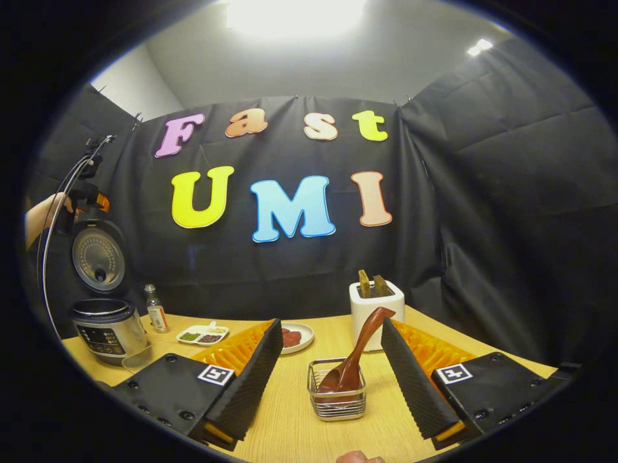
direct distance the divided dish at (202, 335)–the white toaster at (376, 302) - 528 millimeters
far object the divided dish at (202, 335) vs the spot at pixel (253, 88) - The spot at pixel (253, 88)
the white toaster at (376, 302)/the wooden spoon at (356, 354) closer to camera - The wooden spoon
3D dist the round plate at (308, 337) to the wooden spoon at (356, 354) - 308 millimeters
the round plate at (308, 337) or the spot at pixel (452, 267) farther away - The spot at pixel (452, 267)
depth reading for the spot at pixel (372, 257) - 828 millimeters
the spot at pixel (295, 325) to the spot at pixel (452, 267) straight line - 676 millimeters
